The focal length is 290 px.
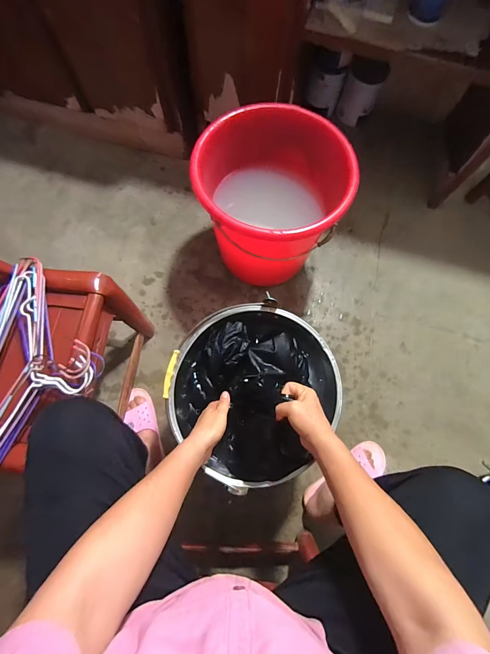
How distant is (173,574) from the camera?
391 mm

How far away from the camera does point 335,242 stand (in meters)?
0.962

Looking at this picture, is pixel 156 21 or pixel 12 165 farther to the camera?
pixel 12 165

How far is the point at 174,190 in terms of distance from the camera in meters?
1.025

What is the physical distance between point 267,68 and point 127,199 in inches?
22.40

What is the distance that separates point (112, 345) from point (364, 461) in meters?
0.765

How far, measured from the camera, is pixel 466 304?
89.4 centimetres

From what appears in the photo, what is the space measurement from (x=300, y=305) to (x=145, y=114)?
0.770m

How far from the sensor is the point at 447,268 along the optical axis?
3.026 ft

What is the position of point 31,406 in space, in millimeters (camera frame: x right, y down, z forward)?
(-367, 136, 506)

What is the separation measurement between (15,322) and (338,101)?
4.016ft

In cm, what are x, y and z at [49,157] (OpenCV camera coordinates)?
(-67.7, -58.5, 101.8)

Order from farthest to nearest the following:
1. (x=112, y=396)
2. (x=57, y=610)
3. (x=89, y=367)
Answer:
(x=112, y=396) → (x=89, y=367) → (x=57, y=610)

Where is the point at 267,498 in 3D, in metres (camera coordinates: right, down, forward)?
(0.059, 0.452, 0.772)

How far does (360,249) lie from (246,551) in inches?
35.21

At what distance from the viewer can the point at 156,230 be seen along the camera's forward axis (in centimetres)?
99.0

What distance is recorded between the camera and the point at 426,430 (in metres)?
0.811

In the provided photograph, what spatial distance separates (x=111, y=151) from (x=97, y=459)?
1019 millimetres

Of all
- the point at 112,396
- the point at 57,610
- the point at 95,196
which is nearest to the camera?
the point at 57,610

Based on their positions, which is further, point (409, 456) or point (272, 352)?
point (409, 456)

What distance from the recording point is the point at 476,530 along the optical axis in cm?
37.0

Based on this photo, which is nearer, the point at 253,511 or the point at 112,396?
the point at 253,511

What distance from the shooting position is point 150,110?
89.2 centimetres
